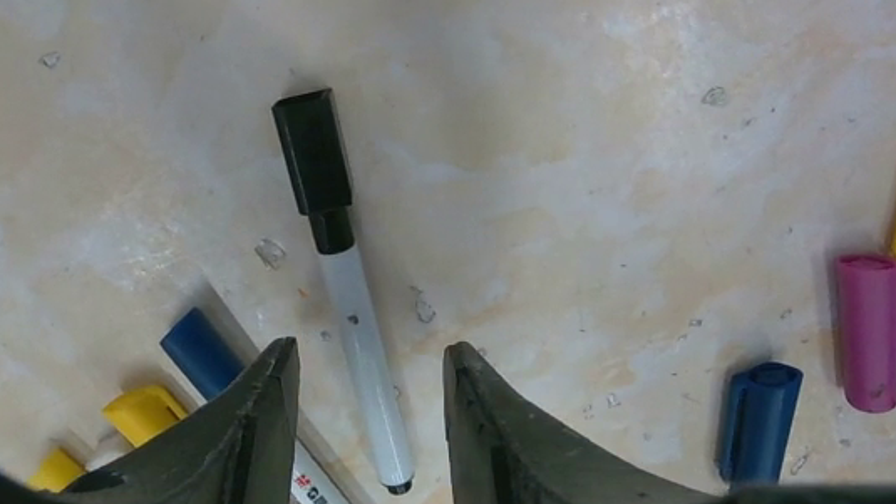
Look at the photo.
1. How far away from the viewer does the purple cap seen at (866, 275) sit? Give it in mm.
Depth: 145 mm.
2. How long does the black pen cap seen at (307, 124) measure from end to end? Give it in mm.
Around 34 mm, longest side.
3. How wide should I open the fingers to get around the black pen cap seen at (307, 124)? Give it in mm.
I'd say 12 mm.
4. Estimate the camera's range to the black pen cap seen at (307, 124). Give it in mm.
Maybe 132 mm.
